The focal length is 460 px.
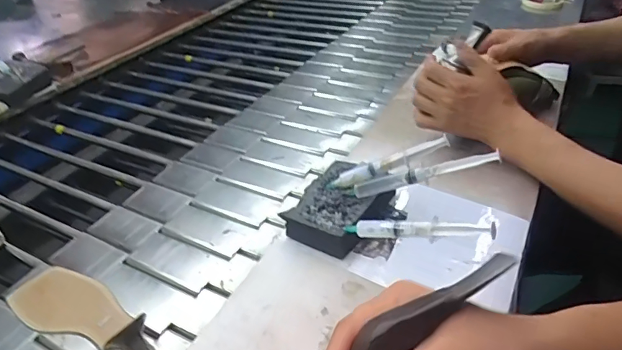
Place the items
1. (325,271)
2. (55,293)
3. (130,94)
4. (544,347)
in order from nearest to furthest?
1. (544,347)
2. (325,271)
3. (55,293)
4. (130,94)

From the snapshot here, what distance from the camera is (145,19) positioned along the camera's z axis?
1.318m

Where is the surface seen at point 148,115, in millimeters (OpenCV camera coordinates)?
(-337, -122, 945)

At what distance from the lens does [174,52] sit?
122.4cm

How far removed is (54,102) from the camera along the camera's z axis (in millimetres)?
1000

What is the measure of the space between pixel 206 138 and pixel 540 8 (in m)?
0.914

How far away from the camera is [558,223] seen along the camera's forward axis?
85.7 centimetres

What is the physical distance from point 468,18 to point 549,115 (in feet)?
1.962

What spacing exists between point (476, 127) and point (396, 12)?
0.906 metres

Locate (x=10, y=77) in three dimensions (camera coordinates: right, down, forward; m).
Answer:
(-0.626, -0.204, 0.953)

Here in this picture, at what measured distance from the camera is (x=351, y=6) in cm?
143.7

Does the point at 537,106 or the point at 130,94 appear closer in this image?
the point at 537,106

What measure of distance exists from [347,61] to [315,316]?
30.40 inches

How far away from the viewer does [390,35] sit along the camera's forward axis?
1.209m

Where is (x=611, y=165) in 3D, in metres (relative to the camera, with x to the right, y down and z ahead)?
(0.339, -0.011, 0.517)

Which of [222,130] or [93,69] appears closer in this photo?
[222,130]

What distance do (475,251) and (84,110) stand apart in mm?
861

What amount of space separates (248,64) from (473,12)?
0.637 metres

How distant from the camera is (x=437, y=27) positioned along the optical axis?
123.3 centimetres

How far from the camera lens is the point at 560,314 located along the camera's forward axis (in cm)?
29.0

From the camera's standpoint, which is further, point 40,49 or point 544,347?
point 40,49

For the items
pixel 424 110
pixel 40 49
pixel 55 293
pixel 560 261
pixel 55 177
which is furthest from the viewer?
pixel 40 49

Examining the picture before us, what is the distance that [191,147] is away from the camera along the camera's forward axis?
84.0 cm
